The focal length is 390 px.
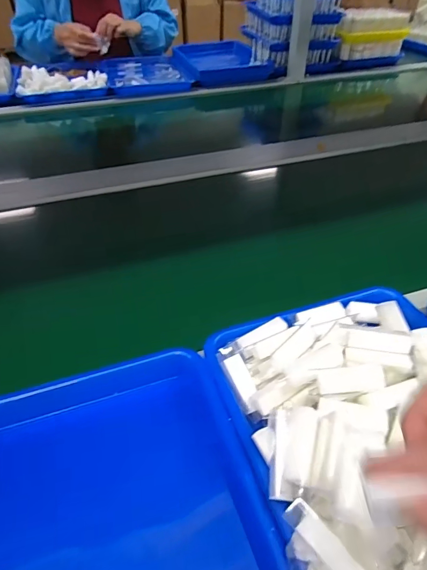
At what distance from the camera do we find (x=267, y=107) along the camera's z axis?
1.237 meters

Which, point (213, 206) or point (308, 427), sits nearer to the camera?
point (308, 427)

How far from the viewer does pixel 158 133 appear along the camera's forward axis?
153.4cm

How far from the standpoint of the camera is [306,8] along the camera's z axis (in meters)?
1.049

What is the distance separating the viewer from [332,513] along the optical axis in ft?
0.889

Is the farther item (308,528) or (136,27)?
(136,27)

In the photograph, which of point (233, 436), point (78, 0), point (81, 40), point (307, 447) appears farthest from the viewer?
point (78, 0)

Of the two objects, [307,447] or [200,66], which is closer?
[307,447]

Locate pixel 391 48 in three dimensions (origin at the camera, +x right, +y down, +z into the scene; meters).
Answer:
(0.569, -0.755, 1.244)

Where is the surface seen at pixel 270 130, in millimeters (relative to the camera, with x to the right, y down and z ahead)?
(188, -515, 1298)

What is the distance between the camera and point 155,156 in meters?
1.628

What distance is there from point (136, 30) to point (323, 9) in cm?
59.4

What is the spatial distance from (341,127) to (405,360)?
1265 mm

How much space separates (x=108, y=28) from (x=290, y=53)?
563 mm

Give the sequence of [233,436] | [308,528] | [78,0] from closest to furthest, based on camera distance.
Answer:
[308,528] → [233,436] → [78,0]

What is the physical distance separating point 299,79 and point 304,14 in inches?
6.48

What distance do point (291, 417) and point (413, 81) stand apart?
203.7 centimetres

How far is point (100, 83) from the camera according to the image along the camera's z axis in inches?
42.22

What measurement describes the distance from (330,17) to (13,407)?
4.288ft

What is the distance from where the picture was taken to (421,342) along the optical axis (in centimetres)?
36.6

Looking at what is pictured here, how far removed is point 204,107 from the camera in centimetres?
122.0

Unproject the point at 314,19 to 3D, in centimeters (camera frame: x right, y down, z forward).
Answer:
(28.4, -75.2, 110.3)

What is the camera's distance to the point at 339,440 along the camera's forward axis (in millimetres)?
295
